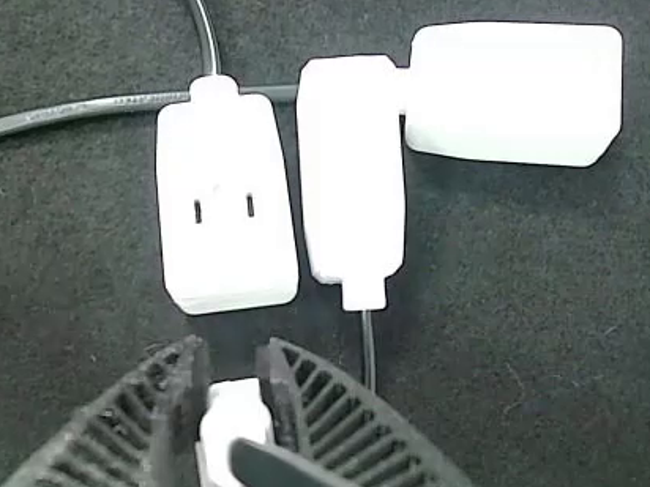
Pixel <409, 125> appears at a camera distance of 0.174 m.
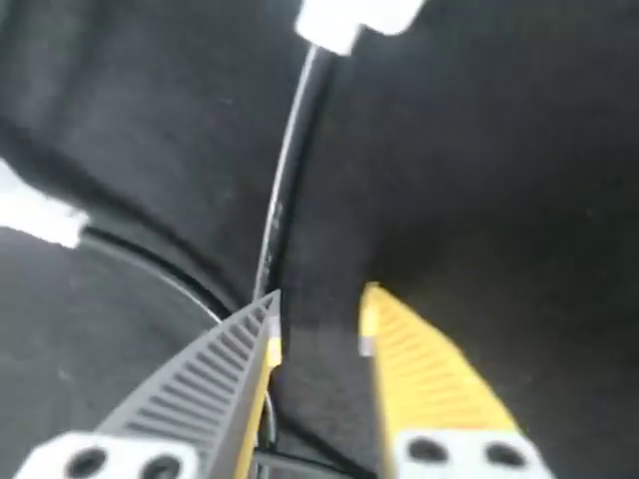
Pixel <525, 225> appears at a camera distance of 0.111 m.
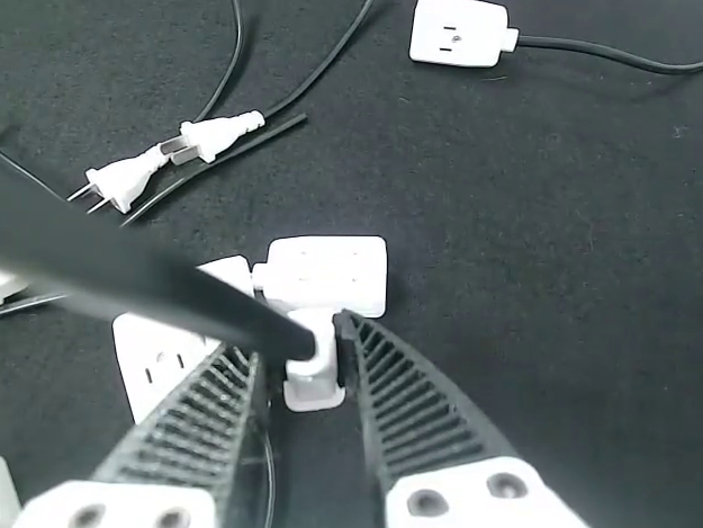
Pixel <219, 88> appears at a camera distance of 0.269 m.
